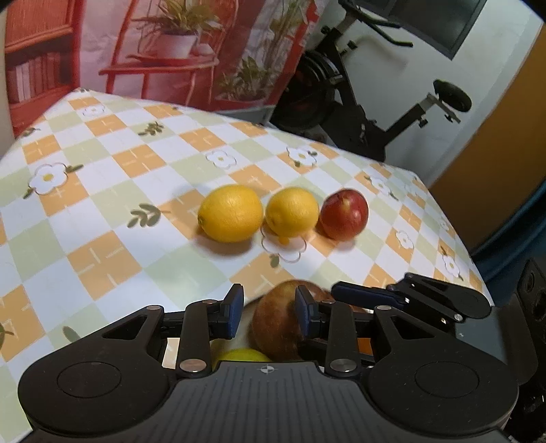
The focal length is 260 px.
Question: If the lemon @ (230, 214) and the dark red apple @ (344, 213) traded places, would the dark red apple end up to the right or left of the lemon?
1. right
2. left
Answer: 2

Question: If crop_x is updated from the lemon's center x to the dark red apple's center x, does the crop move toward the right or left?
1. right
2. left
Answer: 1

